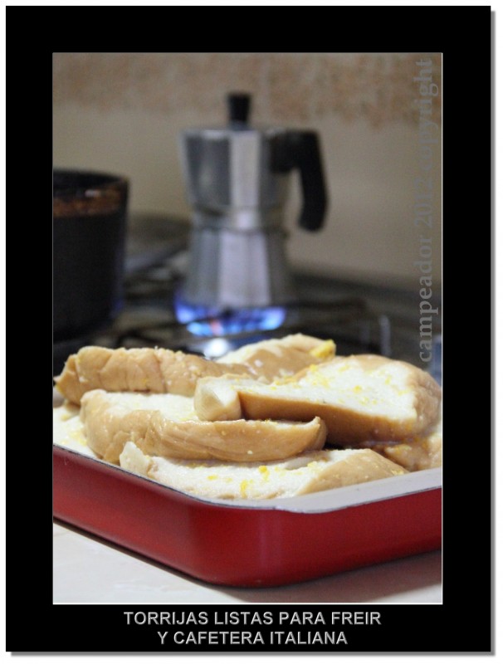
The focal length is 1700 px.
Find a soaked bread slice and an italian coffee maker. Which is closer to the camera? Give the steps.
Soaked bread slice: pixel (262, 474), depth ≈ 81.7 cm
Italian coffee maker: pixel (245, 217), depth ≈ 140.3 cm
Comparison: 81.7 < 140.3
Closer: soaked bread slice
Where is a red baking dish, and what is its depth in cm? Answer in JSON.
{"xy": [249, 524], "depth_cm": 78.3}
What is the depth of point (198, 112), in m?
1.79
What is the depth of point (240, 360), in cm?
94.0
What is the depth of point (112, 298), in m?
1.14
